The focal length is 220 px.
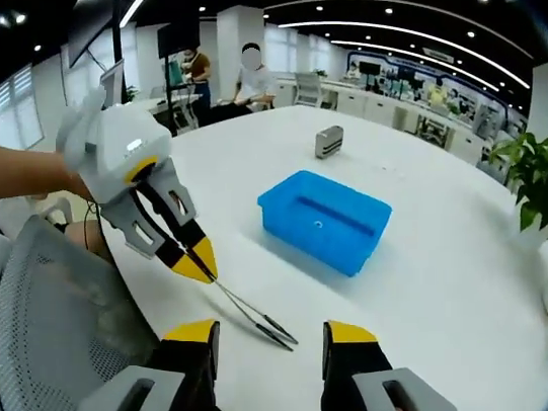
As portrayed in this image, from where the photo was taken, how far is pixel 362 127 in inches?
33.63

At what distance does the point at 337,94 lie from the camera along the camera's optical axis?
2.35 metres

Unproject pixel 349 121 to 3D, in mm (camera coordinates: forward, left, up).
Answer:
(908, -356, 395)

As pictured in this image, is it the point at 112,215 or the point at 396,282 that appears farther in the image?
the point at 396,282

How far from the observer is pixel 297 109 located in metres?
1.07

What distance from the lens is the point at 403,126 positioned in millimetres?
2576

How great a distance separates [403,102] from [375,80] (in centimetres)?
188.4

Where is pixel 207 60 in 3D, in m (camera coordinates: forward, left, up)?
(1.936, 0.739, 1.661)

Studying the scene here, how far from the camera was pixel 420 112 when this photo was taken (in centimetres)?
199.2

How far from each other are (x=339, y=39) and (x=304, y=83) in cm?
375.8

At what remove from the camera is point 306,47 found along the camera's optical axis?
4168 mm

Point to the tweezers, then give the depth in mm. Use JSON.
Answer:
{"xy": [250, 320], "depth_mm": 212}

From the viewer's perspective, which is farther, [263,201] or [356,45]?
[356,45]

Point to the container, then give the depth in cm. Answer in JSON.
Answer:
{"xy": [325, 219], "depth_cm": 34.7}

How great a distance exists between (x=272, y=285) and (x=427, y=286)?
22.6 centimetres

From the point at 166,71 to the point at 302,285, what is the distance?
2021 mm

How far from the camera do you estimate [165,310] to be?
0.696 feet

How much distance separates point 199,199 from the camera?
1.291 ft

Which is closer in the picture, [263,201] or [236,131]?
[263,201]
